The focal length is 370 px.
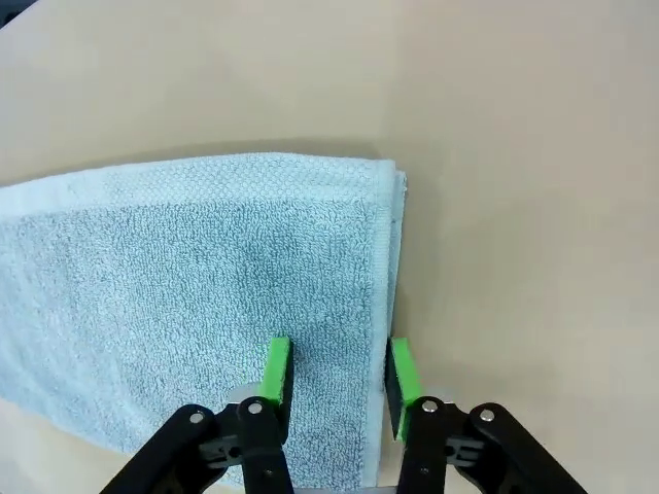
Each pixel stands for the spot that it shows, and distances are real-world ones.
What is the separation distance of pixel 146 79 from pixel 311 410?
164 mm

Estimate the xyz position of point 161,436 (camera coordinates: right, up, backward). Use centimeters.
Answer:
(-4.9, -5.2, -9.0)

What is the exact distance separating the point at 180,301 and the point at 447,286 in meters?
0.113

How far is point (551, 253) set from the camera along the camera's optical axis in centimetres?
13.3

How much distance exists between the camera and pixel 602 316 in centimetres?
13.6

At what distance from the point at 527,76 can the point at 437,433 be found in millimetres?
126

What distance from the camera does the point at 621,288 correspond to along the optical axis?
0.429 ft

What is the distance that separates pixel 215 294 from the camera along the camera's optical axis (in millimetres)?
150

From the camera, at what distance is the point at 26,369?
194 millimetres

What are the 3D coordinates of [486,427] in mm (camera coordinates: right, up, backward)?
(44, -49, -92)

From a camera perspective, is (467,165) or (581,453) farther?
(581,453)

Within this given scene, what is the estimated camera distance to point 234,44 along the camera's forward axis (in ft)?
0.423

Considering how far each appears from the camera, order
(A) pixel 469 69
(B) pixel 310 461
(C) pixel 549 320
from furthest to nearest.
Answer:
(B) pixel 310 461
(C) pixel 549 320
(A) pixel 469 69

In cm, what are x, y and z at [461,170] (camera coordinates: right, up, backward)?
(4.8, 3.2, -13.0)

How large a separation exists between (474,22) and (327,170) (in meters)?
0.080

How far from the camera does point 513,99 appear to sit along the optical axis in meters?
0.119

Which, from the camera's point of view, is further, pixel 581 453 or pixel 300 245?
pixel 581 453

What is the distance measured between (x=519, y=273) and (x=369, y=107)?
87 millimetres

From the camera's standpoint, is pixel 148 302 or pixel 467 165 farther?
pixel 148 302

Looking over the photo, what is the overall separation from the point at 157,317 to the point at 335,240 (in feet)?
0.300

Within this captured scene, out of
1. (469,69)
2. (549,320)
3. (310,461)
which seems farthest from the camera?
(310,461)

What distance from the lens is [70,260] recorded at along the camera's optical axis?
160mm

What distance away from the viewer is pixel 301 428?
161 millimetres
